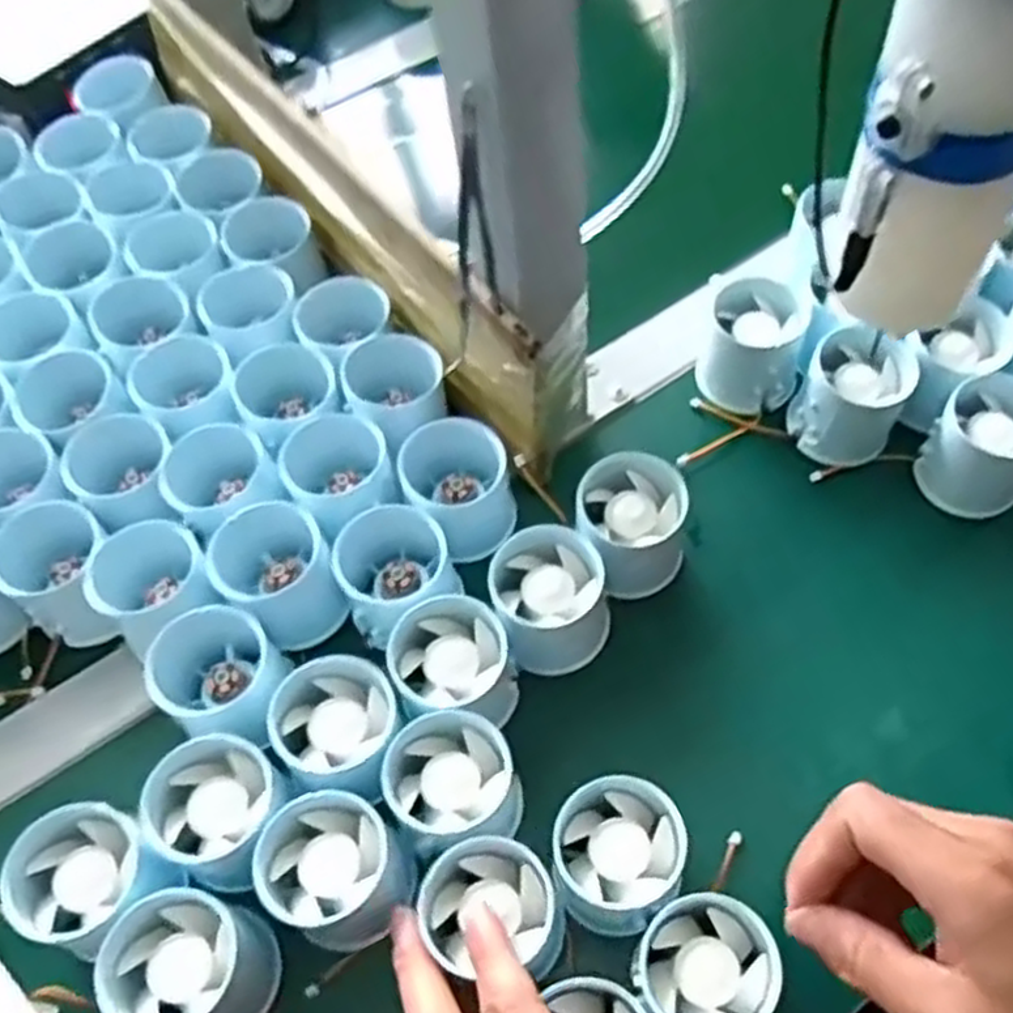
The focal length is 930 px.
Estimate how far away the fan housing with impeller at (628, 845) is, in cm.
38.4
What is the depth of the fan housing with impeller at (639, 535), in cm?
45.8
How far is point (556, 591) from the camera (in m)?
0.413
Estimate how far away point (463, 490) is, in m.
0.447
